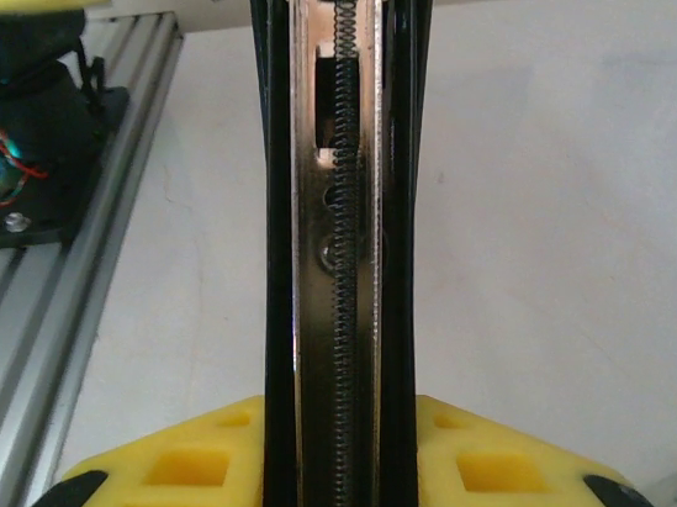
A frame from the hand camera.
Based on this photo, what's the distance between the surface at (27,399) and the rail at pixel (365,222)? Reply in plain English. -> roughly 23.9 cm
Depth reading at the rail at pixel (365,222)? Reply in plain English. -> About 6.6 cm.
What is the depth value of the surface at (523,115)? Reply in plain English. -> Roughly 38.1 cm from the viewpoint.
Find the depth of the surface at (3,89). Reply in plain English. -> Looks like 29.9 cm.
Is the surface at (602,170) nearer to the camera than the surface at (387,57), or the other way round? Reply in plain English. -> Pretty sure it's the surface at (387,57).
